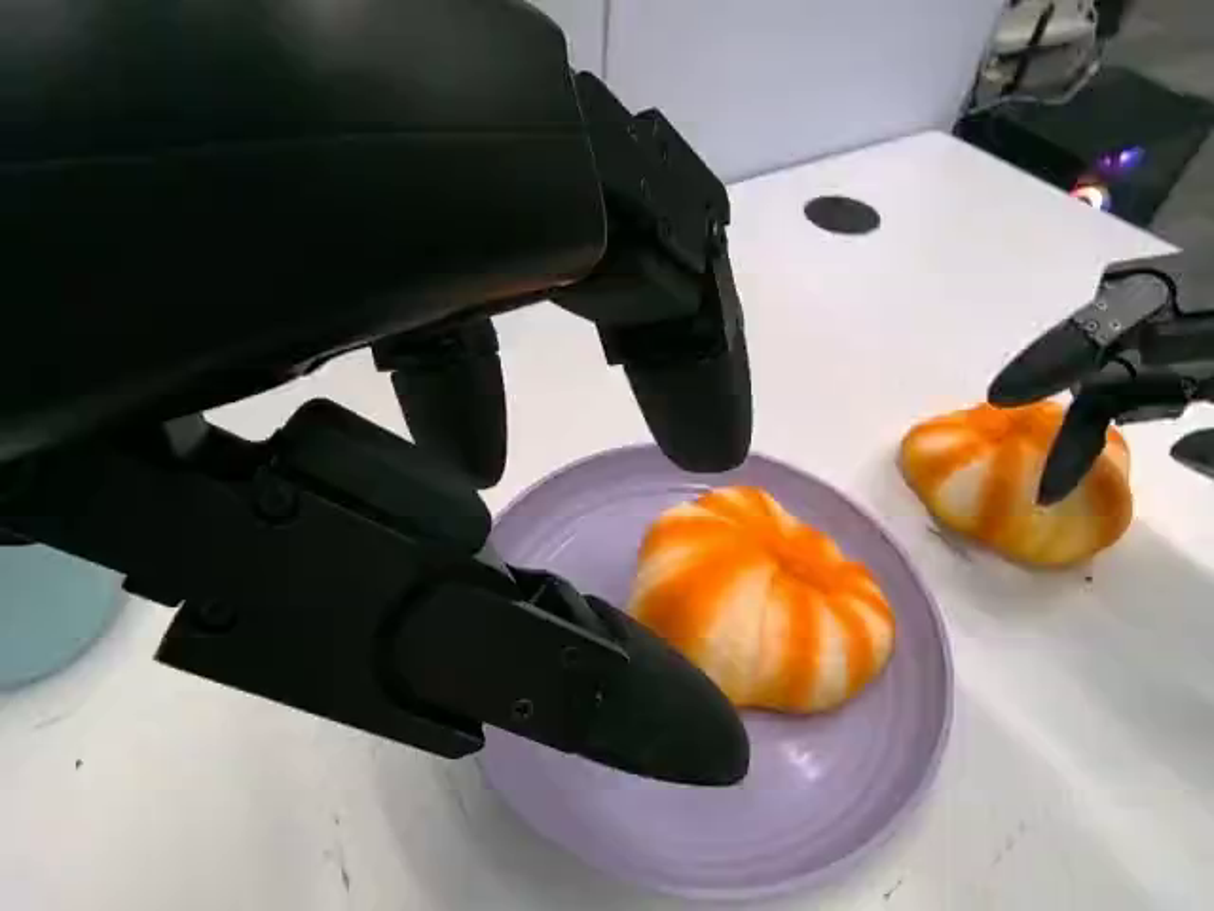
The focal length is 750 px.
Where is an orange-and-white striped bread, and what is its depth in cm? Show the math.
Position in the image: (759, 598)
Edges: (662, 514), (862, 690)
Size in pixels = √((862 - 662)² + (690 - 514)²) = 266 px
True size ≈ 10.6 cm
Depth = focal length · true size / size in pixels = 750 · 10.6 / 266 = 29.9 cm
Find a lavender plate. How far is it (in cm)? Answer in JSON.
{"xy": [759, 817], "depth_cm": 27.4}
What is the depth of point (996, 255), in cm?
54.8
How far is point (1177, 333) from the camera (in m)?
0.268
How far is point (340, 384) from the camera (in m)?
0.435
